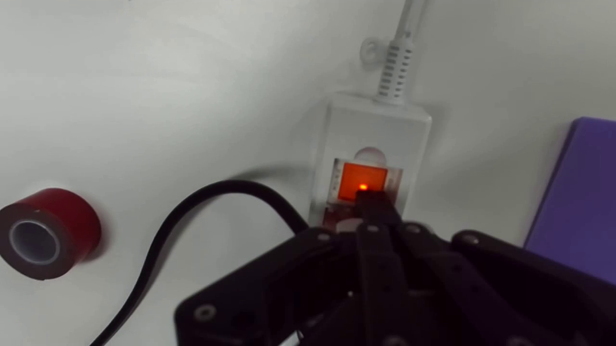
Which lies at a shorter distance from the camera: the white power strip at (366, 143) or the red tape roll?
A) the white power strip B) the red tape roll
A

